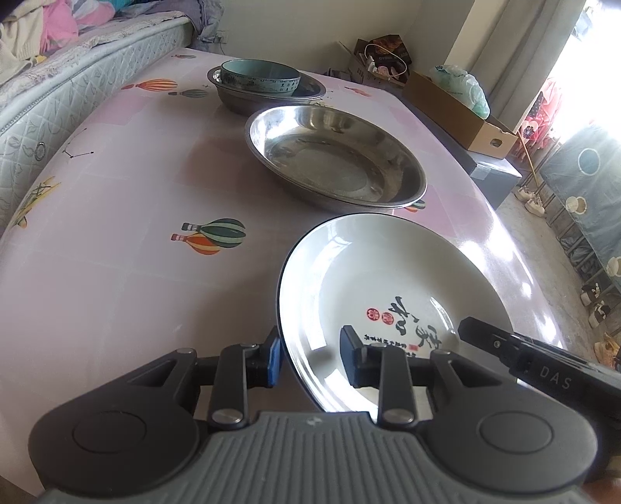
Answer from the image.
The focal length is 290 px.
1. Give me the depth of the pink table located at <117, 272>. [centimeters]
~16.7 centimeters
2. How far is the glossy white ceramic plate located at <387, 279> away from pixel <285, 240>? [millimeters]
~85 millimeters
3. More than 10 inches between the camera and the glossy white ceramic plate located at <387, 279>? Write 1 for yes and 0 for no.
0
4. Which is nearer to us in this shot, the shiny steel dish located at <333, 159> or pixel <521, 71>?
the shiny steel dish located at <333, 159>
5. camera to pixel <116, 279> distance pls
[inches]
~6.5 inches
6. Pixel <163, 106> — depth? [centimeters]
~31.5 centimeters
